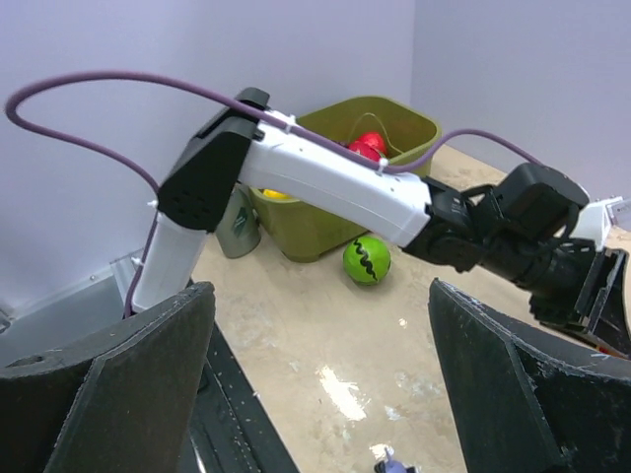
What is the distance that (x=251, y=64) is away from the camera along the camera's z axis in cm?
75.6

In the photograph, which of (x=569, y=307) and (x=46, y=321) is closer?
(x=569, y=307)

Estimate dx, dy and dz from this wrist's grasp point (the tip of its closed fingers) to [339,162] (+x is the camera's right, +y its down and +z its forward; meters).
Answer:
(0.016, -0.091, 0.202)

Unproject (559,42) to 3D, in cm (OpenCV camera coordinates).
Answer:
(40.9, -34.6, 66.3)

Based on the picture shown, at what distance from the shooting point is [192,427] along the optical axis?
0.534m

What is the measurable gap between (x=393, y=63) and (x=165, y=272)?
775 millimetres

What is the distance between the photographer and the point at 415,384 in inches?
21.48

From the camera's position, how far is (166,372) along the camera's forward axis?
0.104 m

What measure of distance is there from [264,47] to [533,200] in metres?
0.610

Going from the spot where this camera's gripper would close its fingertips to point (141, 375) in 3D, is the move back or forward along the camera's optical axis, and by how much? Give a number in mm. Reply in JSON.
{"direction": "back", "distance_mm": 59}

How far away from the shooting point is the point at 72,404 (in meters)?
0.066

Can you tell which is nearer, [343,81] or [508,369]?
[508,369]

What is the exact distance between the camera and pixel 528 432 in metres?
0.076

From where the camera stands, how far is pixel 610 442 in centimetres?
5.8

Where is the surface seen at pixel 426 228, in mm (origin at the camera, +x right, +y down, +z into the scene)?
(100, -14, 375)

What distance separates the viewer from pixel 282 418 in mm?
535

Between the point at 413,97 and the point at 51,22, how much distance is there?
795 mm

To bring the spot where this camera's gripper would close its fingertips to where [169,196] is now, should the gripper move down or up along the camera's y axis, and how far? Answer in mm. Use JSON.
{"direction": "up", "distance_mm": 60}

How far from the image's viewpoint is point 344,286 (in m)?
0.694

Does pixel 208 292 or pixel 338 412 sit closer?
pixel 208 292

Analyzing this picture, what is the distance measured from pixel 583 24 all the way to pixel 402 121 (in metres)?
0.344

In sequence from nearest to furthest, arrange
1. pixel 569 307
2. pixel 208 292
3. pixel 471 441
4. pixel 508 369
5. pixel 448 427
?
pixel 508 369
pixel 471 441
pixel 208 292
pixel 569 307
pixel 448 427

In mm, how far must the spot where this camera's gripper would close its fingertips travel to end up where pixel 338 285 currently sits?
553

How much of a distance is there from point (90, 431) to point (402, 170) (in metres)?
0.352

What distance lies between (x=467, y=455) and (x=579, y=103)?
2.522 feet

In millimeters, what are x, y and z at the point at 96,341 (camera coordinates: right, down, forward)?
(-52, 23, 88)

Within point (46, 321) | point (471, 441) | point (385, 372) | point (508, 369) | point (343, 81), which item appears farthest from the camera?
point (343, 81)
